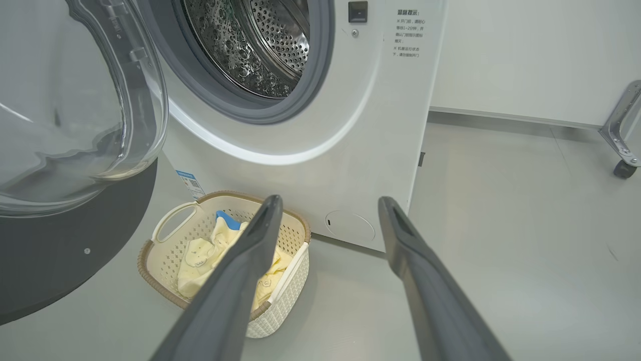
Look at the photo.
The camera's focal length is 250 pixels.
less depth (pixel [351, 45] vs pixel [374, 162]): pixel [351, 45]
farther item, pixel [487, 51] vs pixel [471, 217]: pixel [487, 51]
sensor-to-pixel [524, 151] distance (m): 0.78
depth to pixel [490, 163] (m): 0.75
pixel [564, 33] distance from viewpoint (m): 0.64
